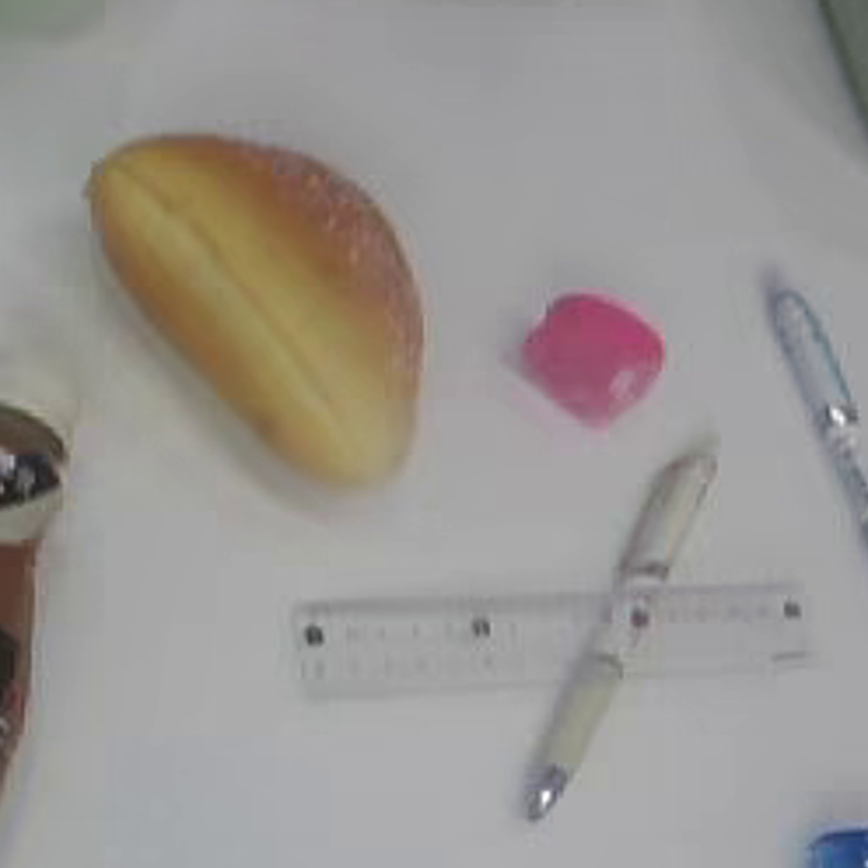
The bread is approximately 6.4cm in width.
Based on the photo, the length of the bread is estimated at 10.5cm.
